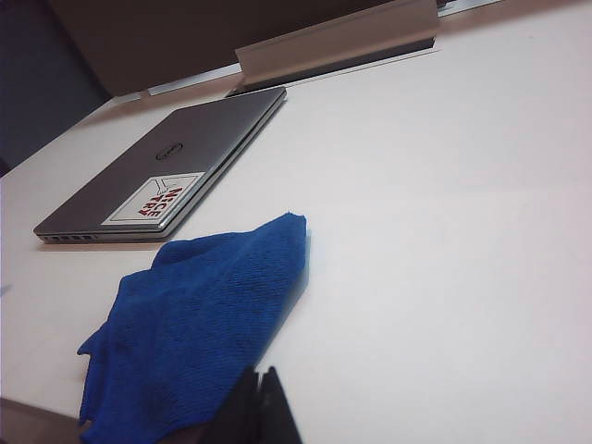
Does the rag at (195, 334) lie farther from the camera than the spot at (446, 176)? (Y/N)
N.
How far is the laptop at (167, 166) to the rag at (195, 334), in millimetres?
Roughly 322 mm.
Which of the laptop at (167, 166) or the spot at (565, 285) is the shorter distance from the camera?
It looks like the spot at (565, 285) is nearer.
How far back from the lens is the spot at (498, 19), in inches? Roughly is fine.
Approximately 23 in.
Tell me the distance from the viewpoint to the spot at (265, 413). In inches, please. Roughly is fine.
It's 3 in away.
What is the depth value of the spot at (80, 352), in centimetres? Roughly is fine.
The spot at (80, 352) sits about 31 cm away.
